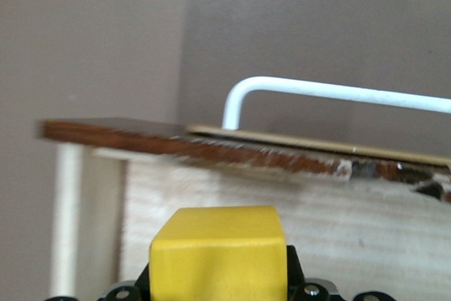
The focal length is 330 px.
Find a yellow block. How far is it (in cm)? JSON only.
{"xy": [217, 258], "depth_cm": 11.1}
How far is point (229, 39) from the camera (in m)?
0.31
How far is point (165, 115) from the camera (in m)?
0.33
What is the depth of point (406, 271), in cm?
20.9
